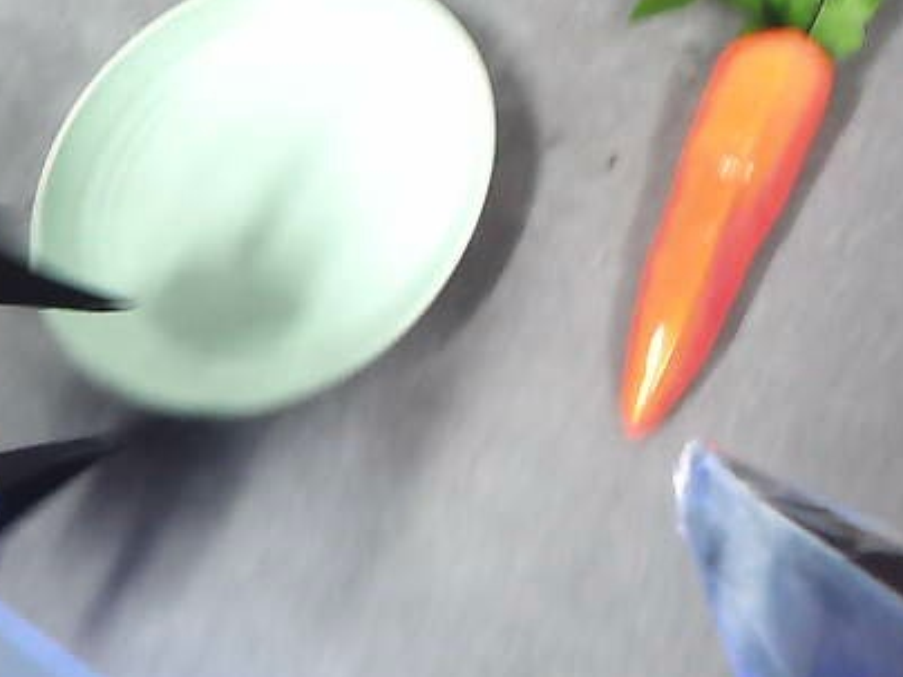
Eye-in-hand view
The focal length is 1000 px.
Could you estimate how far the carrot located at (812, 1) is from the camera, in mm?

I'd say 349 millimetres.

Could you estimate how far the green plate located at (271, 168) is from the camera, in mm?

I'd say 429 millimetres.

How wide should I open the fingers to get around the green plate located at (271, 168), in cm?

That'd be about 20.2 centimetres.

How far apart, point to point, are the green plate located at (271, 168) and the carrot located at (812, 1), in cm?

The distance is about 21.4 centimetres.

